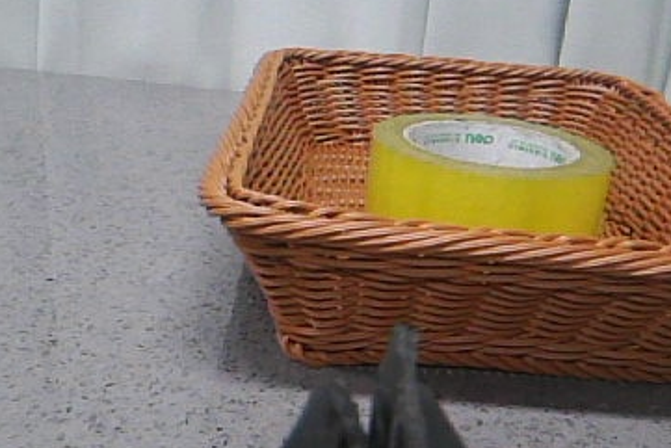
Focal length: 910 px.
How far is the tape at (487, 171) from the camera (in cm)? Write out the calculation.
Actual size: about 10.4 cm
Edges: (369, 159), (608, 184)
Size in the image = sqrt((608 - 369)^2 + (184 - 159)^2) = 240 px
Distance = focal length * actual size / size in the image = 910 * 10.4 / 240 = 39.4 cm
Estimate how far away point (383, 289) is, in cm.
30.6
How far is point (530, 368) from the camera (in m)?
0.342
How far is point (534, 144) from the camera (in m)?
0.449
